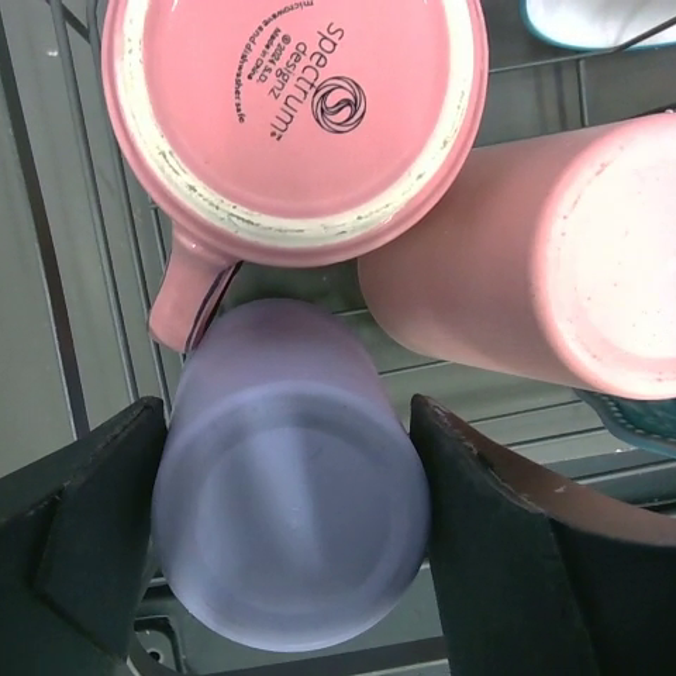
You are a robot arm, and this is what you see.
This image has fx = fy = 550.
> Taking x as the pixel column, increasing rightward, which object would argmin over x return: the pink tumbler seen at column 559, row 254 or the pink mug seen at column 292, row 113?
the pink mug
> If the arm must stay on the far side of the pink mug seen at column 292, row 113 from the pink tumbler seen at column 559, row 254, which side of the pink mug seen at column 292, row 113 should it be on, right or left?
left
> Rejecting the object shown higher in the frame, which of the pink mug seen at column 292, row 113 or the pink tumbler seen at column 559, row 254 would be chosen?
the pink tumbler
